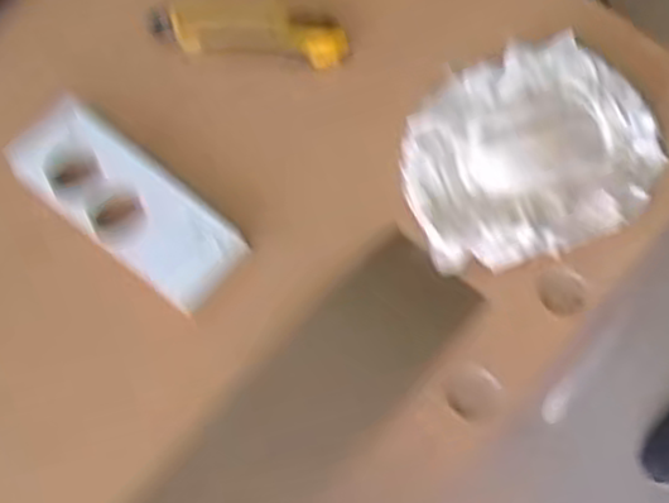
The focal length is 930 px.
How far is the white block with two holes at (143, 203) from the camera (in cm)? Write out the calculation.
Edges: (29, 128), (220, 282)
True span ≈ 17.7 cm
Span in the image = √((220 − 29)² + (282 − 128)²) = 245 px
Distance = focal length × true span / span in the image = 930 × 17.7 / 245 = 67.2 cm
